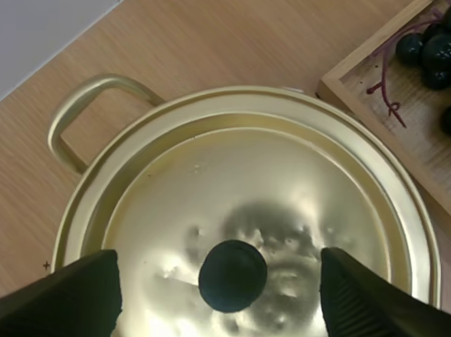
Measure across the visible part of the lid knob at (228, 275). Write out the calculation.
Real span ~ 2.6 cm
Edge pixels: (203, 264), (261, 290)
Span in pixels = sqrt((261 - 203)**2 + (290 - 264)**2) = 64 px
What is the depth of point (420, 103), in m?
0.229
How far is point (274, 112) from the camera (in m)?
0.168
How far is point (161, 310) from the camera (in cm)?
15.8
